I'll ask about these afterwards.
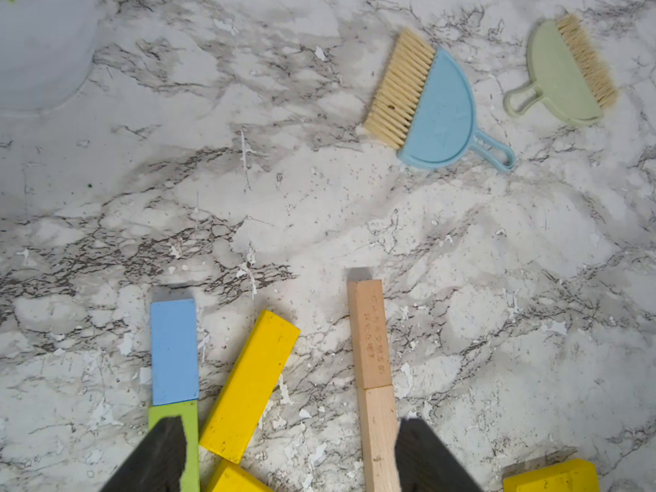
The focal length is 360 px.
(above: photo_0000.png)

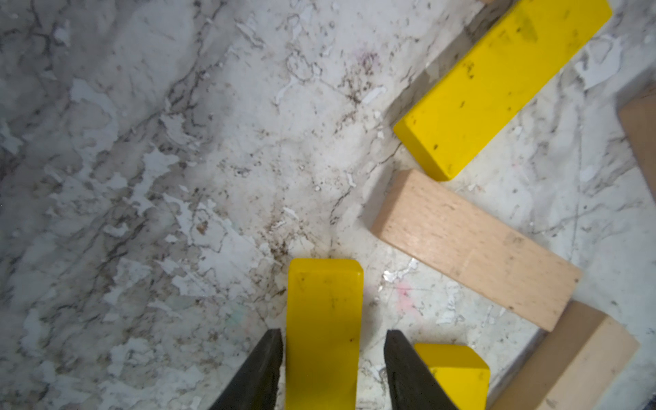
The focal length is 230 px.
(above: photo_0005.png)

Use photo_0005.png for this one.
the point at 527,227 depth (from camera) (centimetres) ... 11.1
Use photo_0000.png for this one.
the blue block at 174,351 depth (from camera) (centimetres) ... 22.7
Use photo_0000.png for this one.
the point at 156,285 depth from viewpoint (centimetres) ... 24.0
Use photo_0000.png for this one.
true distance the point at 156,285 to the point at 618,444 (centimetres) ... 44.9
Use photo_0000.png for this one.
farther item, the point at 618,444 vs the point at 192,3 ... point at 618,444
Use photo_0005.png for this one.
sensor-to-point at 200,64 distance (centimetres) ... 9.2
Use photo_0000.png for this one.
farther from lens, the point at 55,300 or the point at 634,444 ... point at 634,444
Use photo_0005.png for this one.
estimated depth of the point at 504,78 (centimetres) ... 8.8
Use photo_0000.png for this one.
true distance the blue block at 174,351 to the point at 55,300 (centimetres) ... 8.2
